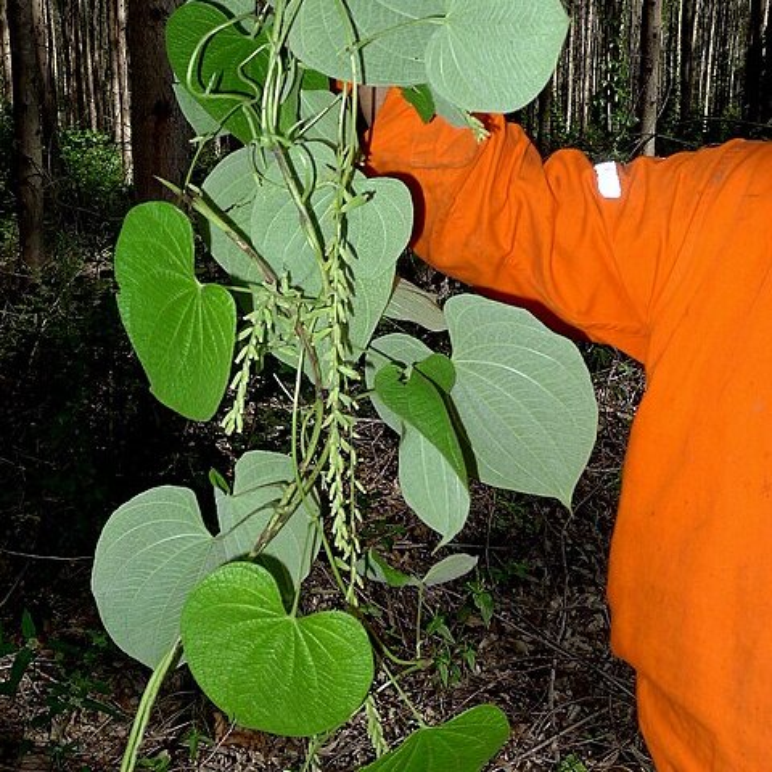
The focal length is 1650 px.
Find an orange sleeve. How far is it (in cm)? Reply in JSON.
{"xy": [539, 219], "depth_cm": 207.7}
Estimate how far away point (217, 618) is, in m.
1.296
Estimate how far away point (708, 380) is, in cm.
206.5
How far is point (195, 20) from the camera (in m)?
1.372
